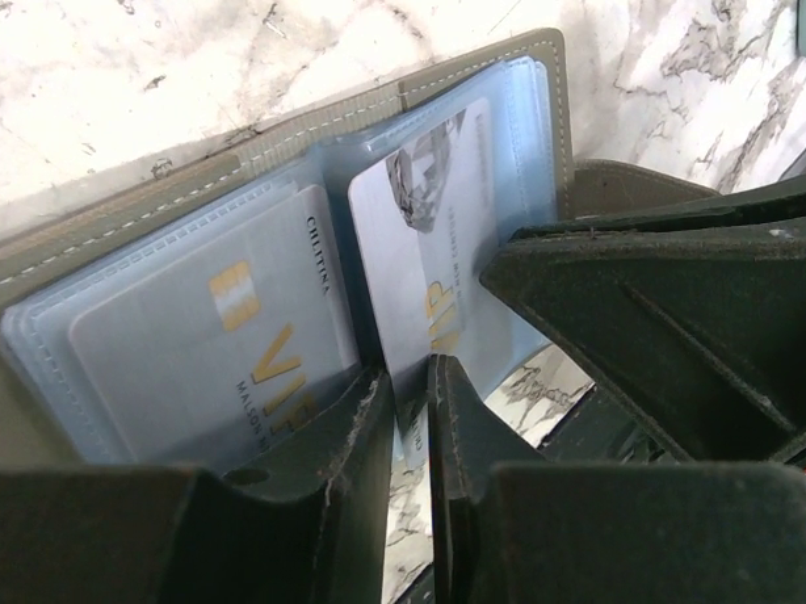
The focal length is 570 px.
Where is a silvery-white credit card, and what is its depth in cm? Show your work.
Position in the image: (192, 357)
Edges: (58, 417), (342, 281)
Size in the image = sqrt((342 - 58)^2 + (417 - 281)^2) = 315 px
Actual size: about 5.5 cm
Distance = focal length * actual size / size in the image = 570 * 5.5 / 315 = 10.0 cm
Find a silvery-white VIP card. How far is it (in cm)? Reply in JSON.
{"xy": [423, 196], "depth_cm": 12.9}
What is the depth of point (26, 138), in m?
0.086
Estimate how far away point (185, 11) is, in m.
0.096
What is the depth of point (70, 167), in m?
0.091
